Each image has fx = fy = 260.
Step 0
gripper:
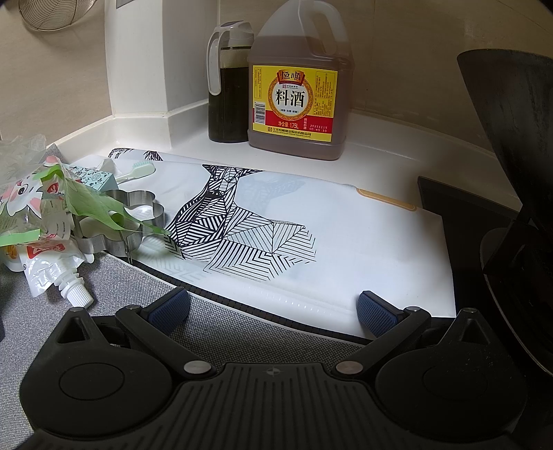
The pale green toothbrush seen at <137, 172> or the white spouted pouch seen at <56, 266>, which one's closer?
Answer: the white spouted pouch
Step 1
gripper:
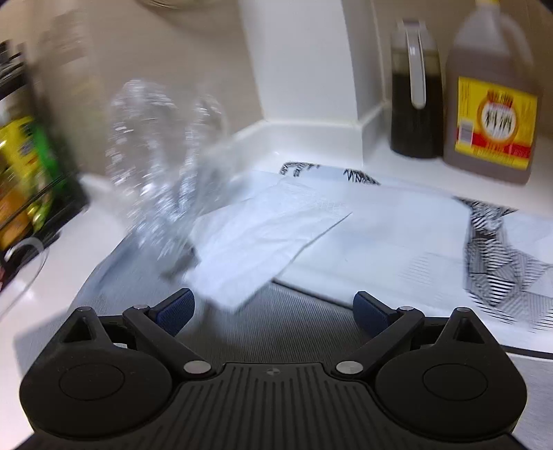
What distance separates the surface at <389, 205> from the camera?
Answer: about 22.9 cm
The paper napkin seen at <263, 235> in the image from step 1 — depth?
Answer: about 23.2 cm
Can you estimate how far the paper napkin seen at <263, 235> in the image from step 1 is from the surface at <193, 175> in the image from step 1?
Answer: about 11.2 cm
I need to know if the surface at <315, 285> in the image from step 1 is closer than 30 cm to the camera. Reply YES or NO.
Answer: YES
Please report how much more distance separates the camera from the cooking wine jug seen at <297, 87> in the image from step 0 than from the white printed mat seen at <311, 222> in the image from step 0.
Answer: about 9.6 cm
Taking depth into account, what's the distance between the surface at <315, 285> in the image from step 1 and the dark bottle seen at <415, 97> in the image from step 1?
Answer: about 25.6 cm
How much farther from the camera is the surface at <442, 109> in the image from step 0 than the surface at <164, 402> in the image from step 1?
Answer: 28.3 cm
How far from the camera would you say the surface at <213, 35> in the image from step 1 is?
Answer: about 25.4 cm
